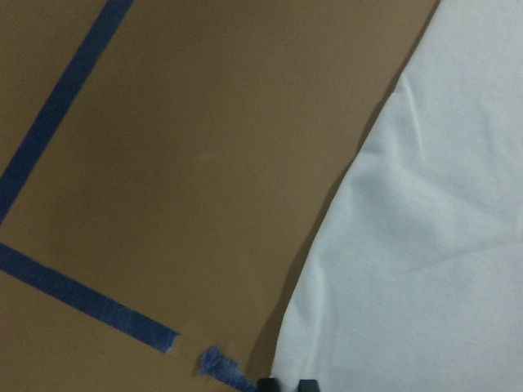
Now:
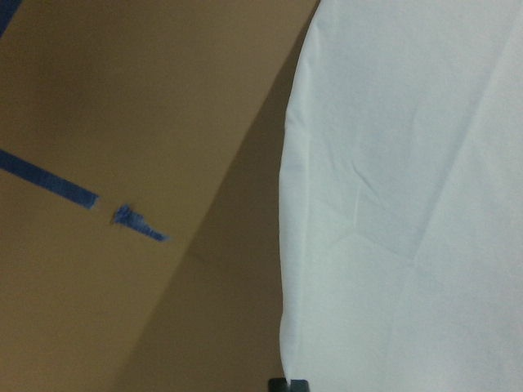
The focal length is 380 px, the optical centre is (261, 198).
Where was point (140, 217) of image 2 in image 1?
[234, 364]
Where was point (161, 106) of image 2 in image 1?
[264, 206]
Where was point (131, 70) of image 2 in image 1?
[226, 159]
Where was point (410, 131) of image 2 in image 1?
out of view
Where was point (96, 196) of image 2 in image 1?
[175, 334]
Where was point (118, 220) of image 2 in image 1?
[204, 370]
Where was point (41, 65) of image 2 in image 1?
[110, 158]
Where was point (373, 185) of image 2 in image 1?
out of view
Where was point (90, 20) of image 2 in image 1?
[174, 97]
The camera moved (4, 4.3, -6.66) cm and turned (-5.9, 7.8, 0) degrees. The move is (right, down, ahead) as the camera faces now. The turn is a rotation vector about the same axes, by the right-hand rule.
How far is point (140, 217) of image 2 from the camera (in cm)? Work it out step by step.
Match in image 1: (234, 364)
Lens distortion: small
Corrected for the turn = (234, 364) rotated by (5.9, -7.8, 0) degrees = (183, 322)
Disparity in y = 322 - 217 = 105 px
Pixels from centre = 322 - 198 = 124 px
Depth = (focal length * move down - pixels from centre * move ahead) / disparity = (380 * 4.3 - 124 * (-6.66)) / 105 = (1634 - (-825.84)) / 105 = 2459.84 / 105 = 23.4 cm
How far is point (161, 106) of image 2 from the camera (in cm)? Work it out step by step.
Match in image 1: (264, 206)
Lens distortion: small
Corrected for the turn = (264, 206) rotated by (5.9, -7.8, 0) degrees = (212, 167)
Disparity in y = 167 - 106 = 61 px
Pixels from centre = 167 - 198 = -31 px
Depth = (focal length * move down - pixels from centre * move ahead) / disparity = (380 * 4.3 - (-31) * (-6.66)) / 61 = (1634 - 206.46) / 61 = 1427.54 / 61 = 23.4 cm
